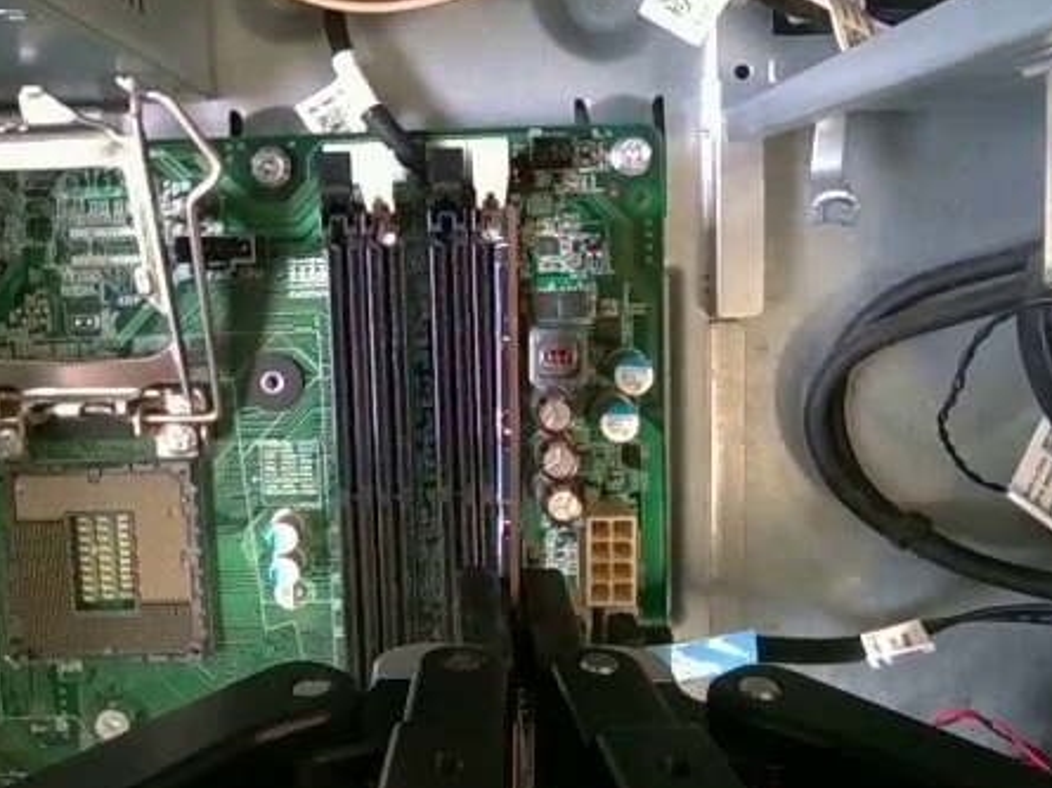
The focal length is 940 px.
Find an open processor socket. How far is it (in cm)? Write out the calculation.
Position in the image: (102, 557)
Opposite edges: (11, 563), (202, 558)
Apparent size = √((202 − 11)² + (563 − 558)²) = 191 px
True size ≈ 4.0 cm
Distance from the camera = focal length × true size / apparent size = 940 × 4.0 / 191 = 19.7 cm
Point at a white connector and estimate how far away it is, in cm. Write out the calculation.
Position in the image: (611, 566)
Opposite edges: (608, 610), (612, 513)
Apparent size = √((612 − 608)² + (610 − 513)²) = 97 px
True size ≈ 2.0 cm
Distance from the camera = focal length × true size / apparent size = 940 × 2.0 / 97 = 19.4 cm
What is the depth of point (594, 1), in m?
0.192
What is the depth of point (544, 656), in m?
0.126
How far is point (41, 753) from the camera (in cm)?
20.1
